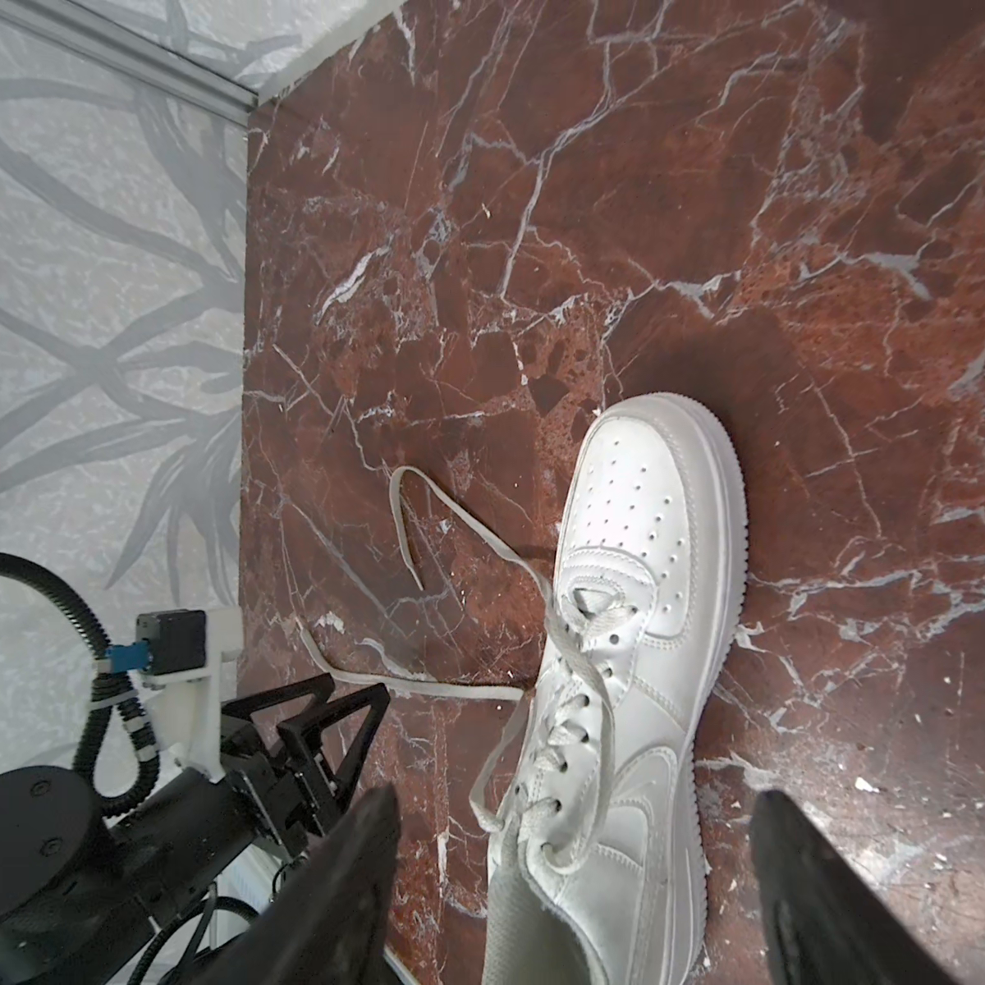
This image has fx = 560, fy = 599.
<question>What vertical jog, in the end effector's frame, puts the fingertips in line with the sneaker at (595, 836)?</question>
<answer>117 mm down</answer>
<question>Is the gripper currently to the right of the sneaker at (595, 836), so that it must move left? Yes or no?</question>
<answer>No</answer>
